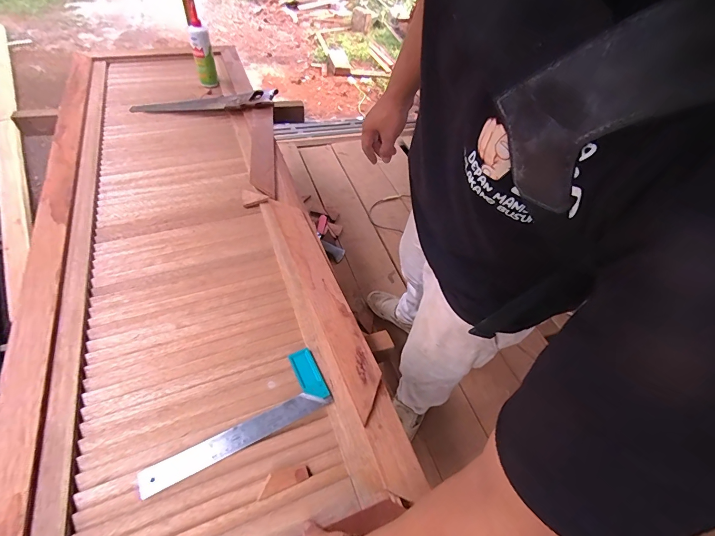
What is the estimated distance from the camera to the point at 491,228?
0.951 ft

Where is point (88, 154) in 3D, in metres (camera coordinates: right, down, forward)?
(-0.729, -0.307, 0.957)

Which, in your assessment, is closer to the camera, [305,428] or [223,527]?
[223,527]

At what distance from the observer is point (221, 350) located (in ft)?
2.18

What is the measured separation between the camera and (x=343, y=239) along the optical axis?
1.56 meters

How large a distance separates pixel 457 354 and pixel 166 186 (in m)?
0.84

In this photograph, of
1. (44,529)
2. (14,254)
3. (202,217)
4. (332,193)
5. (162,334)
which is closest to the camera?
(44,529)

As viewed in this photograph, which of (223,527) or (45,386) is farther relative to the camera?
(45,386)

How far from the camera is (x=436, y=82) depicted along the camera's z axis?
0.29 metres

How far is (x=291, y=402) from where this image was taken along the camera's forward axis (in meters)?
0.60

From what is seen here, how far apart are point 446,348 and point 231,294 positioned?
0.45m

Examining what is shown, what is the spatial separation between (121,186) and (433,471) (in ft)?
3.76

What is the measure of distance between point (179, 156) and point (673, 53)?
1.13 meters

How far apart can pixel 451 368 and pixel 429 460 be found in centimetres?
56.2

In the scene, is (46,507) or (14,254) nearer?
(46,507)

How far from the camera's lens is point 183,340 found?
66.7 cm

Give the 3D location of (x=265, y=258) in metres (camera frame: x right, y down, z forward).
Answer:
(-0.216, -0.022, 0.831)

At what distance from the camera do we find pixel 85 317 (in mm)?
665

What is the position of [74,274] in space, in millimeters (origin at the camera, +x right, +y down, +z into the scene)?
(-568, 14, 708)

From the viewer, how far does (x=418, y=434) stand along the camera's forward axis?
105.1 centimetres

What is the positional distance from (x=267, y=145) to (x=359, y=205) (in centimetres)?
69.7

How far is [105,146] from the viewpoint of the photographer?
3.309 ft

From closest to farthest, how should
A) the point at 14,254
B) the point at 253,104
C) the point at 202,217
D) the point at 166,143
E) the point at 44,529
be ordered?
the point at 44,529 → the point at 202,217 → the point at 166,143 → the point at 253,104 → the point at 14,254
